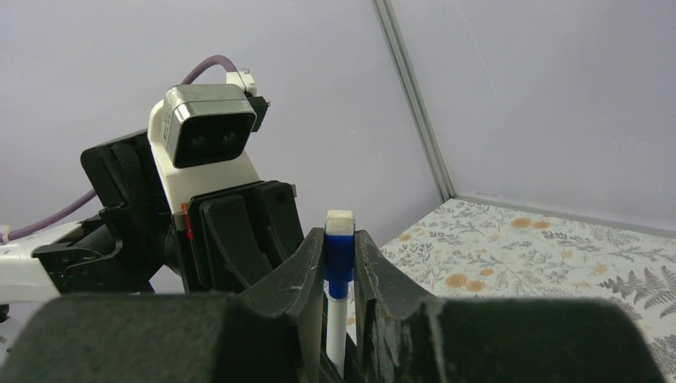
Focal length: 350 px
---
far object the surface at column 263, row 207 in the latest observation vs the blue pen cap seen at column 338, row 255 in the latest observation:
the surface at column 263, row 207 in the latest observation
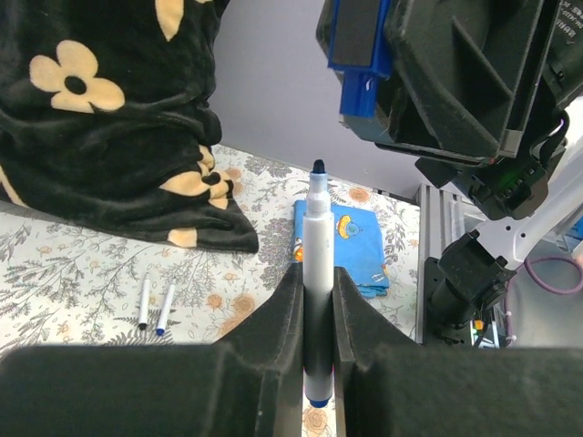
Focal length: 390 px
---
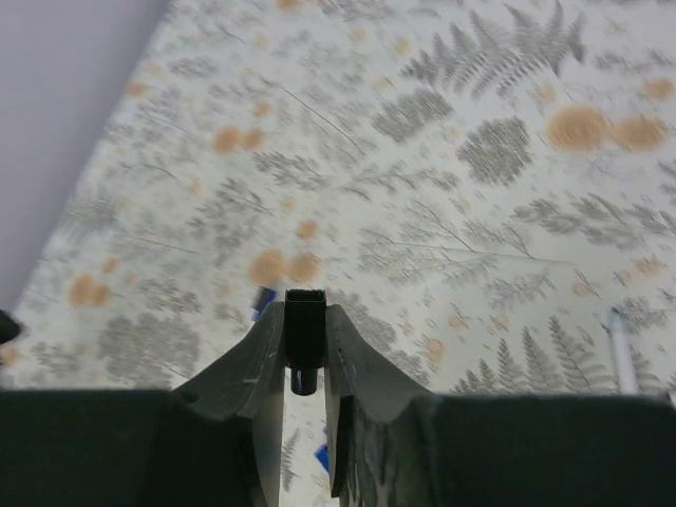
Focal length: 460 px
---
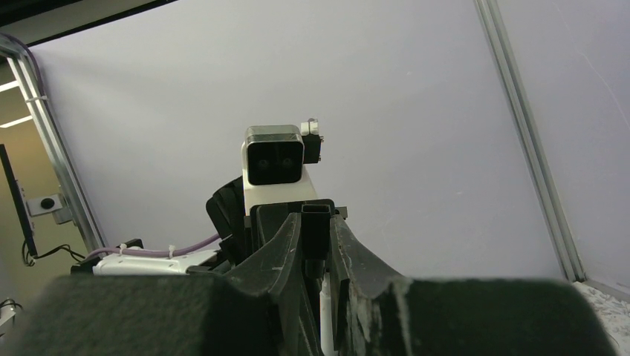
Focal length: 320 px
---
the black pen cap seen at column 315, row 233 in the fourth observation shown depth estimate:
13.5 cm
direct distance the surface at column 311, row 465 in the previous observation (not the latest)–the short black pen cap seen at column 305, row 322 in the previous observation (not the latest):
27.0 cm
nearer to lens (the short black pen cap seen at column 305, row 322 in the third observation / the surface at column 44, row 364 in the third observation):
the short black pen cap seen at column 305, row 322 in the third observation
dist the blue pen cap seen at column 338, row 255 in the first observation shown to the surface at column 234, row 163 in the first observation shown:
10.7 cm
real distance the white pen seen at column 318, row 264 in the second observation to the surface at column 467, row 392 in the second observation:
8.1 cm
